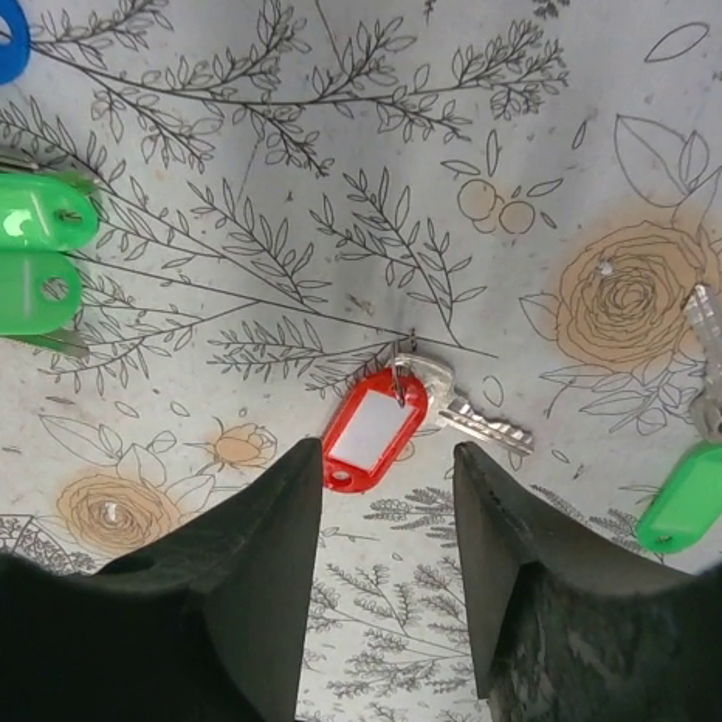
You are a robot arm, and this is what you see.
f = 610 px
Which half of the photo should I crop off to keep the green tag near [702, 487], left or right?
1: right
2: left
2
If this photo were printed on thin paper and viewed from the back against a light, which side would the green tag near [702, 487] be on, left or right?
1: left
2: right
1
